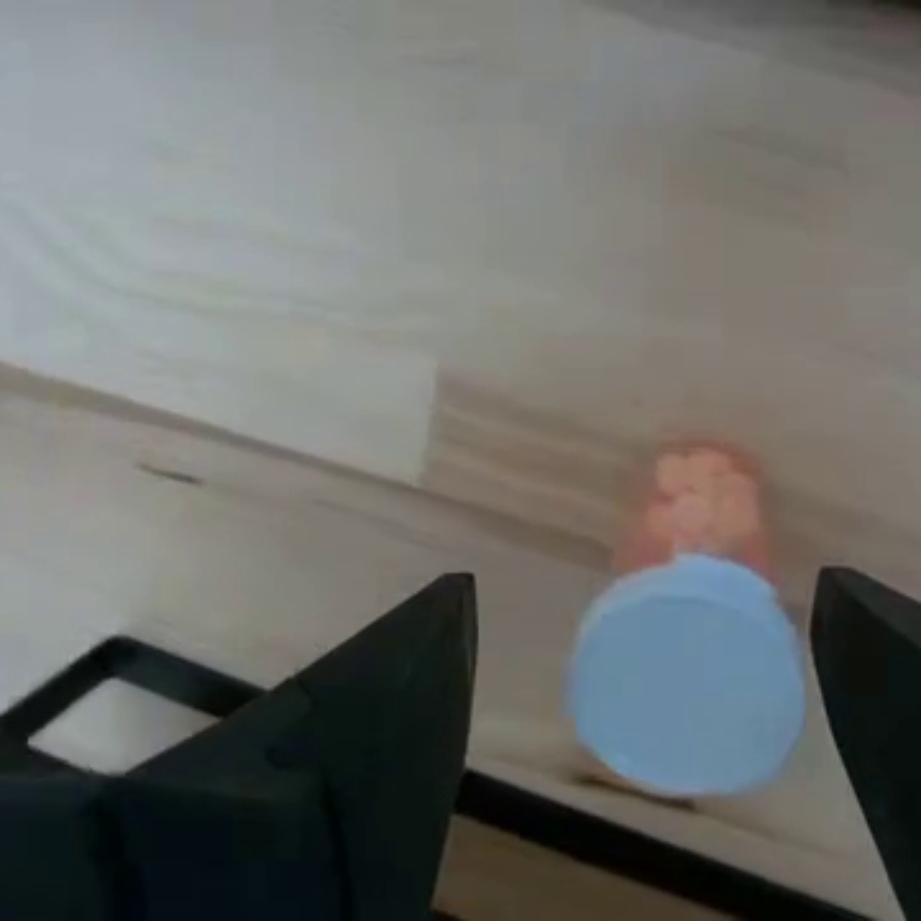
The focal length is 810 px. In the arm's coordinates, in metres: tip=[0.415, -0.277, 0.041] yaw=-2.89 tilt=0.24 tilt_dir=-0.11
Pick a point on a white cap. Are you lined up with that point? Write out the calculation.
White cap: pixel (686, 671)
Spot straight below the gripper: (634, 602)
Gap right in the image: about 0.007 m
Gap up in the image: about -0.003 m
Image right, in the arm's axes = (cos(yaw), sin(yaw)) = (cos(-2.89), sin(-2.89)) = (-0.969, -0.249)
Image up, in the arm's axes = (-sin(yaw), cos(yaw)) = (0.249, -0.969)
Move = gap right * image right + gap up * image up = 0.007 * (-0.969, -0.249) + (-0.003) * (0.249, -0.969) = (-0.008, 0.001) m
New position = tip + move = (0.415, -0.277) + (-0.008, 0.001) = (0.407, -0.276) m
Distance to move = sqrt((-0.008)^2 + 0.001^2) = 0.008 m
Lined up (within 0.02 m)? 0.008 < 0.02, so yes
